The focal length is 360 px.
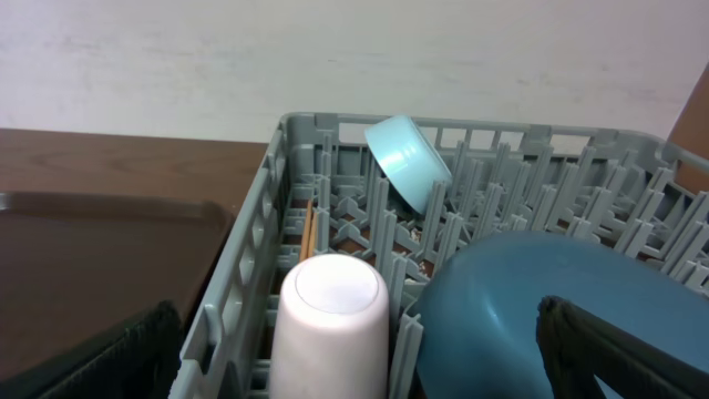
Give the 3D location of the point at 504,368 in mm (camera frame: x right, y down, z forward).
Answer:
(74, 83, 173)

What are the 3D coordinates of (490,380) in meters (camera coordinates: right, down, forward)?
(0.068, 0.090, 0.176)

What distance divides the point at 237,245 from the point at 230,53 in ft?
1.375

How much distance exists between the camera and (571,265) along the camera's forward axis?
0.220m

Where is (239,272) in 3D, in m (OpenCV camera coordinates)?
(-0.071, 0.048, 0.230)

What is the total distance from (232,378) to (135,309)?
0.477 ft

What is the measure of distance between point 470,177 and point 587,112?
292mm

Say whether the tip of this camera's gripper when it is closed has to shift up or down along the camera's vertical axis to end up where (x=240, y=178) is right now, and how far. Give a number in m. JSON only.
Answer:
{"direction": "up", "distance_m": 0.061}

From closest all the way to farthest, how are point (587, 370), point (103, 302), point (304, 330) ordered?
point (587, 370)
point (304, 330)
point (103, 302)

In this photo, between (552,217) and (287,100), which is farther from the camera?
(287,100)

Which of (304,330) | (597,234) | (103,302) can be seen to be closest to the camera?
(304,330)

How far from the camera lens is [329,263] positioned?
7.98 inches

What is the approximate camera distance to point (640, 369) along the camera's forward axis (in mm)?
63

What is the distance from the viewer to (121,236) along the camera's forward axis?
37.7 cm

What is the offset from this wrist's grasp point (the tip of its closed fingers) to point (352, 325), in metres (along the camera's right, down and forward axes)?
(0.001, 0.025, 0.075)

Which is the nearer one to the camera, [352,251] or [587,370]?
[587,370]

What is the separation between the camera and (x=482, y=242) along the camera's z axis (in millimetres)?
251

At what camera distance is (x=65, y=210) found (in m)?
0.410

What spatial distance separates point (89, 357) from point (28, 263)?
0.369 m

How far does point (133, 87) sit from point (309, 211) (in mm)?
390

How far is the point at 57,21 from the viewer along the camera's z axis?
1.713ft

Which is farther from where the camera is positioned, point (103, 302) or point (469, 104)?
point (469, 104)

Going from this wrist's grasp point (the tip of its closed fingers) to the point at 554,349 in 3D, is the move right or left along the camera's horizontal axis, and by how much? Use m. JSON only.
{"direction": "right", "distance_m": 0.050}

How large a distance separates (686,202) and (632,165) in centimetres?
8.7

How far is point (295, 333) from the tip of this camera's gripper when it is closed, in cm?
9.0

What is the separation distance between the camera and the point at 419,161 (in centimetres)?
35.6

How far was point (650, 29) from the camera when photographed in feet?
1.741
